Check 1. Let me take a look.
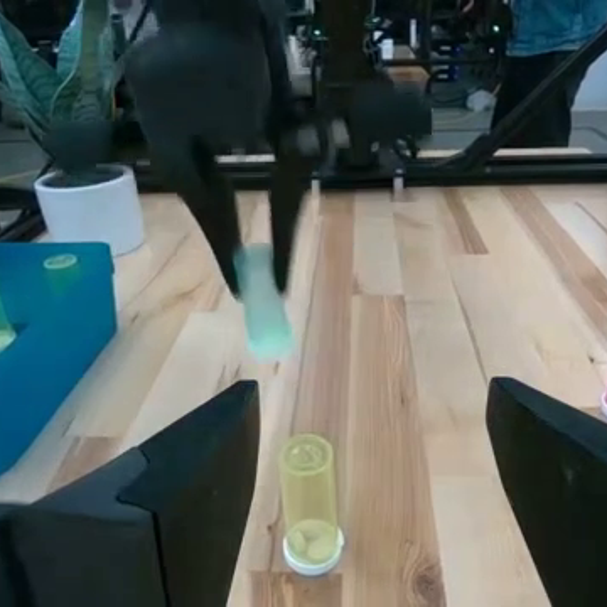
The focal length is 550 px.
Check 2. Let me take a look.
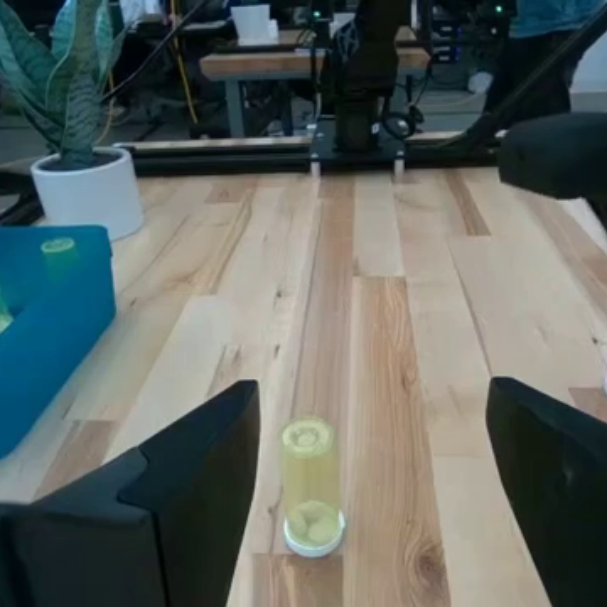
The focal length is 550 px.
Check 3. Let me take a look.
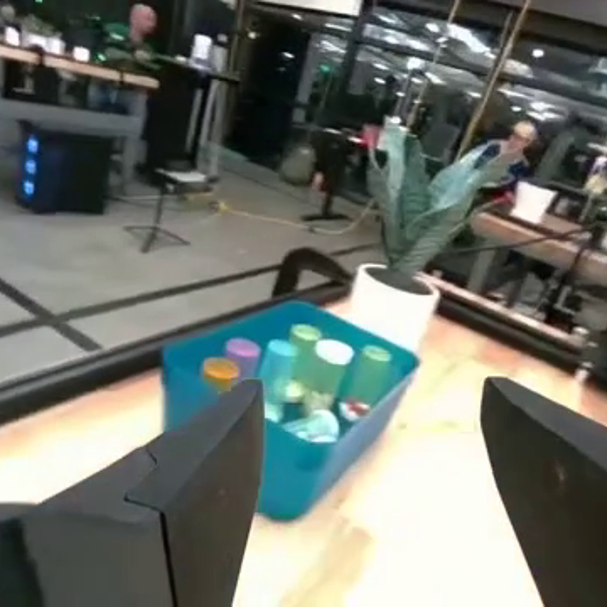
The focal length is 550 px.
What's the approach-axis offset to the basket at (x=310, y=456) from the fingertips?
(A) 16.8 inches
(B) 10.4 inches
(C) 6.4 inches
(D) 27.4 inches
C
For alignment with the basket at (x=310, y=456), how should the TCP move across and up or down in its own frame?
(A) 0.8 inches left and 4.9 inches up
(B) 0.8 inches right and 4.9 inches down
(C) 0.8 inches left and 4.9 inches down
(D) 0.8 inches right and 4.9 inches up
C
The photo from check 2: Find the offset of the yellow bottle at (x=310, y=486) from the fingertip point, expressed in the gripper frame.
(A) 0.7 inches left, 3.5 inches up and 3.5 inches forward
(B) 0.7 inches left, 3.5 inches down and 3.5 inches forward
B
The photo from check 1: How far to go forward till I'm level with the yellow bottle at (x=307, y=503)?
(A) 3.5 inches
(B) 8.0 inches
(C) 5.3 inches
A
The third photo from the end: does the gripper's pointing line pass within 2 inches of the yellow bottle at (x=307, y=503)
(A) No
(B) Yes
A
